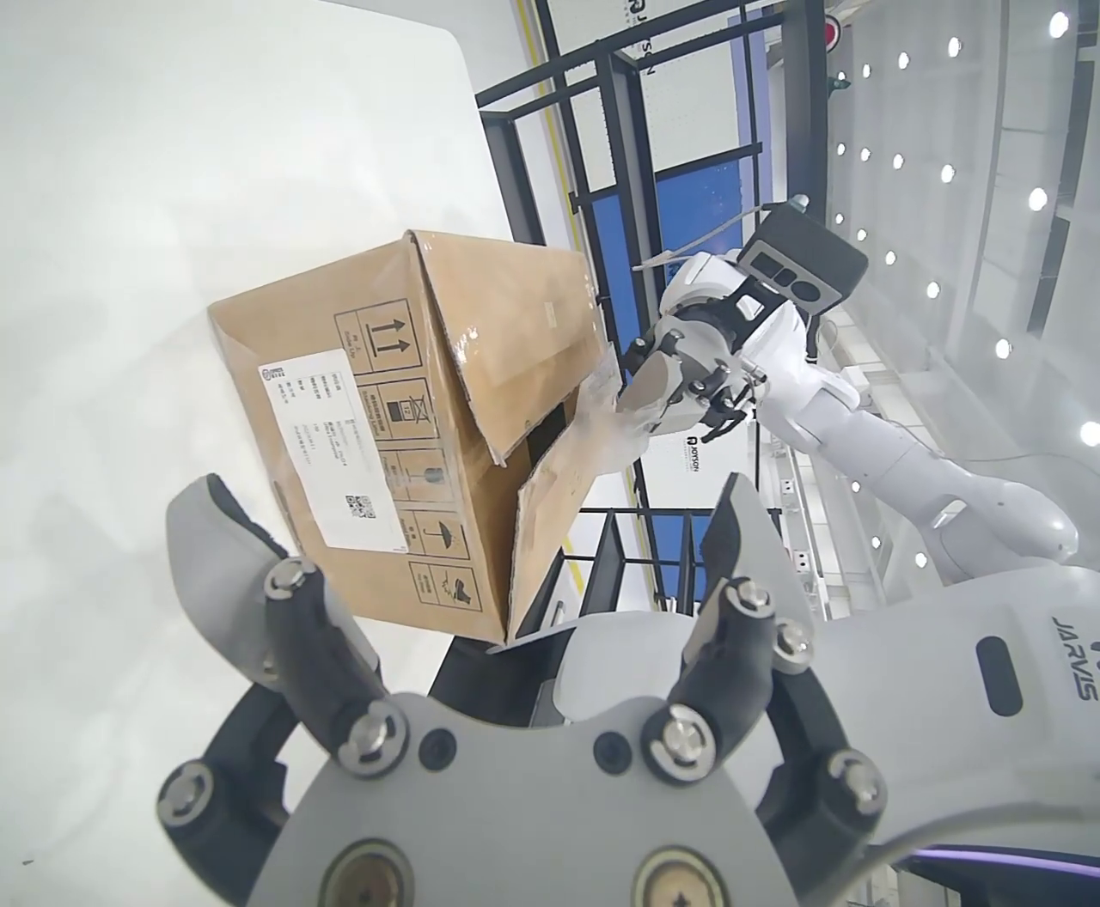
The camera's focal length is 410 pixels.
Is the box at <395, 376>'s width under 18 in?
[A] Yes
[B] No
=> A
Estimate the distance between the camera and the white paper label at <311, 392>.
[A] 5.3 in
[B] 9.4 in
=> B
